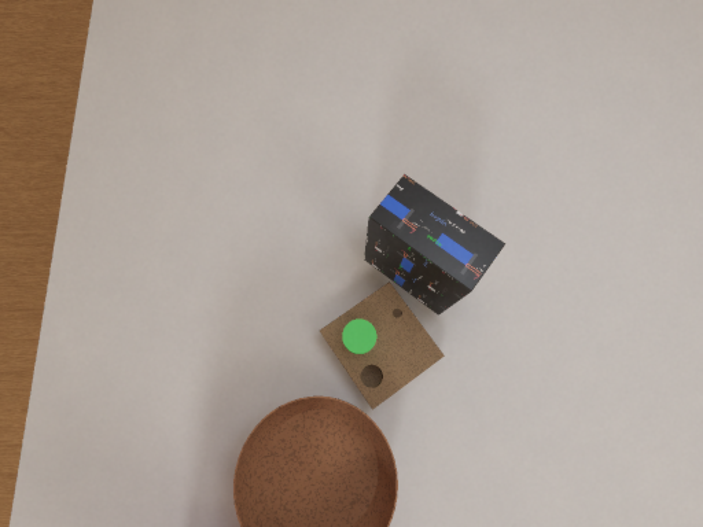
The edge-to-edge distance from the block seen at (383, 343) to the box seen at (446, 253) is 0.7 centimeters.
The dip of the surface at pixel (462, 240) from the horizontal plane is 0 deg.
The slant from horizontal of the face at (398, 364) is 0 deg.
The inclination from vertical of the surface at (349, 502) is 90 deg.
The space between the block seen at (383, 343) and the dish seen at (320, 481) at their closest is 1.0 centimeters.
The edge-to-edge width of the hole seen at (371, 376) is 2.1 centimeters.
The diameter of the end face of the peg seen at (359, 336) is 3.3 centimeters.
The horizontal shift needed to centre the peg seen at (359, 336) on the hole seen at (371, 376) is 3.8 centimeters.
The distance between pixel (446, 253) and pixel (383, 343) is 12.7 centimeters.
